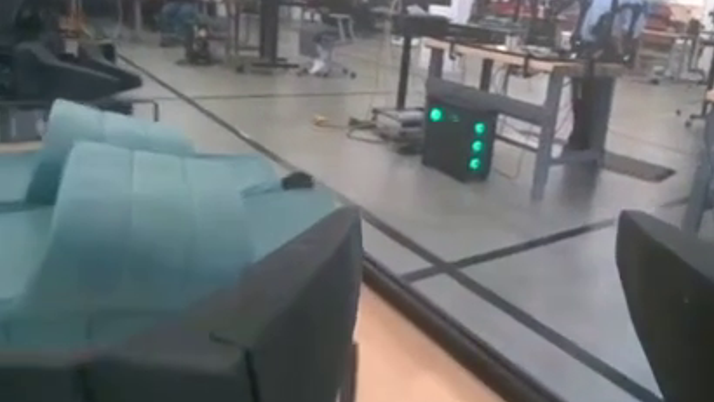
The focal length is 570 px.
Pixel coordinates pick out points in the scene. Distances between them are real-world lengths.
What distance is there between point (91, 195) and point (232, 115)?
414.6 cm

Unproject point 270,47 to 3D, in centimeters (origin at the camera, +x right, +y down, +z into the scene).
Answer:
(-71.6, -130.0, 485.1)

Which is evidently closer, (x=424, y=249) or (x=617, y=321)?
(x=617, y=321)

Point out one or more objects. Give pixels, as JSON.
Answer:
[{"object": "green slides", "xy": [49, 207]}]

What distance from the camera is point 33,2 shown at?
21.82 inches

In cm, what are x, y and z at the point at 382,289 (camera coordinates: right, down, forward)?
(2.6, 8.4, 55.7)

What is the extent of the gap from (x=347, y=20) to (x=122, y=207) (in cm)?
469.9

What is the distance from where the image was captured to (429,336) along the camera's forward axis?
50.0 cm

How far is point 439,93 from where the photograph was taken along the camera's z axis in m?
3.456

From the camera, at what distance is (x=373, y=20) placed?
15.186 feet

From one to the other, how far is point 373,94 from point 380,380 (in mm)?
4400

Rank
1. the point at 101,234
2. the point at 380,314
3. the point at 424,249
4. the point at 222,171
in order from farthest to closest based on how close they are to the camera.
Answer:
the point at 424,249 > the point at 380,314 > the point at 222,171 > the point at 101,234

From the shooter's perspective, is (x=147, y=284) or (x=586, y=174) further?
(x=586, y=174)

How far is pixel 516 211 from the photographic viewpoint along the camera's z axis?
2965 mm

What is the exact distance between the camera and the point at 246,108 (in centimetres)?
443.7

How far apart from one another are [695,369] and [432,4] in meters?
3.960

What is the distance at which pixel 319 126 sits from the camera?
13.915 ft

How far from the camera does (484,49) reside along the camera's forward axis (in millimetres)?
3288
